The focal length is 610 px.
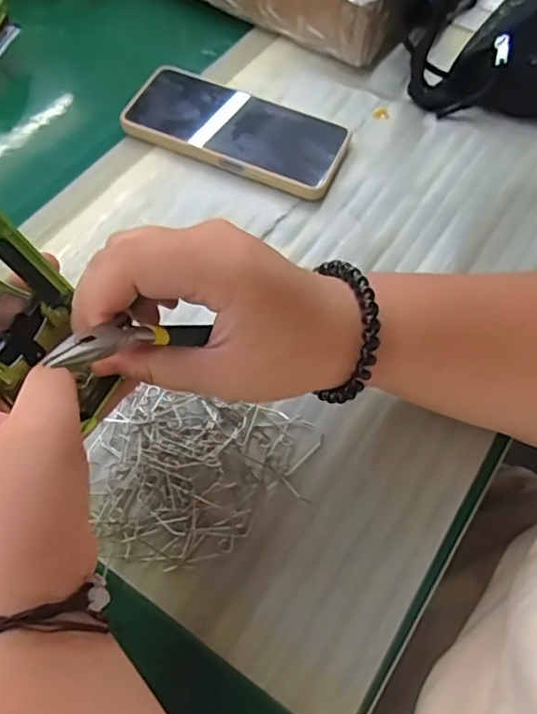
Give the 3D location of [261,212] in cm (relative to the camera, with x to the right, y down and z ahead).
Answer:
(-0.8, -10.2, 44.4)

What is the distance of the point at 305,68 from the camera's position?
1.744 ft

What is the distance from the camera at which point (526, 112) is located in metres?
0.527

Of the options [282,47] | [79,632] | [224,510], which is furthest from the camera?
[282,47]

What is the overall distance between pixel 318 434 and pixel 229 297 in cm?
14.4

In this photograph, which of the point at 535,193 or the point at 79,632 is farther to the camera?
the point at 535,193

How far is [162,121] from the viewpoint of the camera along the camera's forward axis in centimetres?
46.5

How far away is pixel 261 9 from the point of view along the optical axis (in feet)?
1.757

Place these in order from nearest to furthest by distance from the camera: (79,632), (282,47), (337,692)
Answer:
(79,632) → (337,692) → (282,47)

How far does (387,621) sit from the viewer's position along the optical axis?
309 millimetres

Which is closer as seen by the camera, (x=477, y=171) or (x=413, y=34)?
(x=477, y=171)

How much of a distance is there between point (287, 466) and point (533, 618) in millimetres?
137

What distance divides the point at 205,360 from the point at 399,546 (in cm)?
15.5

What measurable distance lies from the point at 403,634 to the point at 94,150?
53.5cm

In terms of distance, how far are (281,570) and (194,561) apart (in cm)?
4.6

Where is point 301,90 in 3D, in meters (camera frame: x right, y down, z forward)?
(0.023, -0.220, 0.520)

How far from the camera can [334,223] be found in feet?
1.455

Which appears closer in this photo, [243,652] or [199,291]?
[199,291]

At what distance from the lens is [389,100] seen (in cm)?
52.3

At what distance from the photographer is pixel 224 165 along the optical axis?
45.5 centimetres

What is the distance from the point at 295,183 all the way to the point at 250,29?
0.207 m

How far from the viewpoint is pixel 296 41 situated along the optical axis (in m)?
0.537

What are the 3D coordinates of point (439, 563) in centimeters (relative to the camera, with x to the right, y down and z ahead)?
(8.8, 11.1, 32.8)
